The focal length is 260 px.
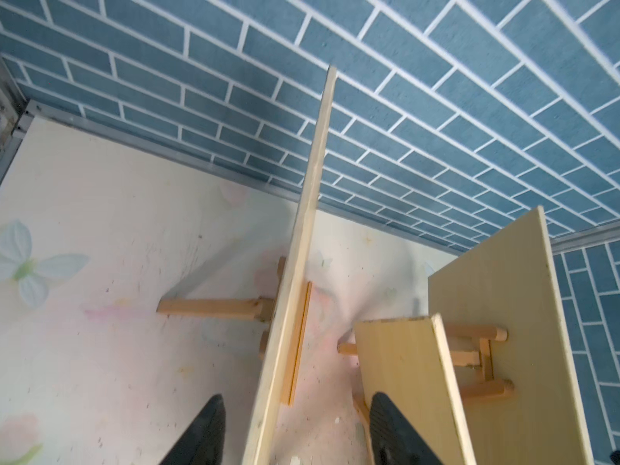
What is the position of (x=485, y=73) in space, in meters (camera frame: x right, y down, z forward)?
(0.222, -0.188, 0.356)

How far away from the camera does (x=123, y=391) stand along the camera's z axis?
0.337 metres

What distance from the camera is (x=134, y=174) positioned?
43.9cm

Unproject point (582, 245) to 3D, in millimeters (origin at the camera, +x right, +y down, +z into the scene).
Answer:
(710, 33, 715)

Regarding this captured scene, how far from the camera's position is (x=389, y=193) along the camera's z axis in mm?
603

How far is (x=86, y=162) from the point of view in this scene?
1.346 feet

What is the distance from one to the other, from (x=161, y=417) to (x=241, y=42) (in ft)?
1.581

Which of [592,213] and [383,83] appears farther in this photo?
[592,213]

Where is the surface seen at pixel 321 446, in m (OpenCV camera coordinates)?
(0.020, 0.355, 0.441)

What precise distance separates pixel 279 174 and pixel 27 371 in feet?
1.566

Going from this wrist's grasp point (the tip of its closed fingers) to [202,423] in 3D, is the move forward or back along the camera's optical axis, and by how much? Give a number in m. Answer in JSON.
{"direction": "back", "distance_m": 0.019}

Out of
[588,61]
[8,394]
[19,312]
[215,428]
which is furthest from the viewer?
[588,61]

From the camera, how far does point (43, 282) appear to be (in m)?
0.337

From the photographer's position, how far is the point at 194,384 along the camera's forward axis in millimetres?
377

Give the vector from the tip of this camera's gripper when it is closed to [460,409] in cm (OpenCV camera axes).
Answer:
(11.6, 6.8, 10.0)

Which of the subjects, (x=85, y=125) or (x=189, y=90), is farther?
(x=85, y=125)

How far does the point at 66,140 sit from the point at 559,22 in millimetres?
665

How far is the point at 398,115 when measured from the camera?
0.416m

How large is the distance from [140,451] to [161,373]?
9.1 centimetres

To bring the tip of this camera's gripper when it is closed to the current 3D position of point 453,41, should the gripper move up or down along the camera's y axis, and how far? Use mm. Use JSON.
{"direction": "up", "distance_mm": 262}

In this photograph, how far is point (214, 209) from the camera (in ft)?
1.587

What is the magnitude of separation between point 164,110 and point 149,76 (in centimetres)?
5.7

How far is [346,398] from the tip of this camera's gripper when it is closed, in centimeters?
47.7

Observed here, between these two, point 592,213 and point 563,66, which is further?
point 592,213

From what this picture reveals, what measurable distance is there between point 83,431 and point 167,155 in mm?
411

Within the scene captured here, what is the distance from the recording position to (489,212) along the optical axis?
65.4cm

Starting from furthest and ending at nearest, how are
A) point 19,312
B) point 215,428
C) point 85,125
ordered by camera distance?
point 85,125, point 19,312, point 215,428
